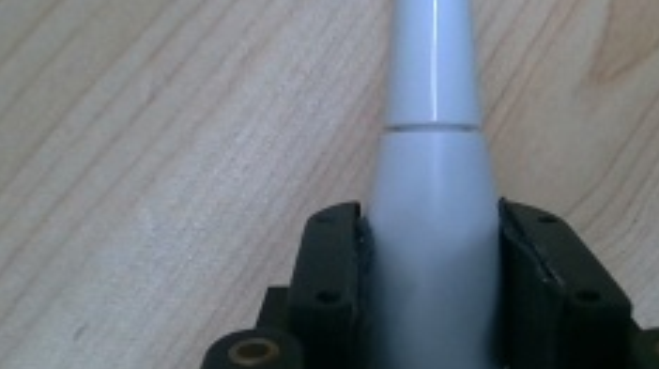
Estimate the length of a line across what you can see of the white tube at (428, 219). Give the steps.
Real size ≈ 1.9 cm
Endpoints: (370, 219), (497, 219)
Size in the image = 497 − 370 = 127 px
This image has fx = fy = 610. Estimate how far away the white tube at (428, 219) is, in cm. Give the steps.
Distance = focal length × real size ÷ size in the image = 610 × 1.9 ÷ 127 = 9.1 cm
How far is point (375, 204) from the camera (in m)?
0.094
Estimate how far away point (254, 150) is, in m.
0.120
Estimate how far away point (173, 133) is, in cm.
12.0
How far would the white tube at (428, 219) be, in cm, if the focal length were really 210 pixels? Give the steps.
Distance = focal length × real size ÷ size in the image = 210 × 1.9 ÷ 127 = 3.1 cm
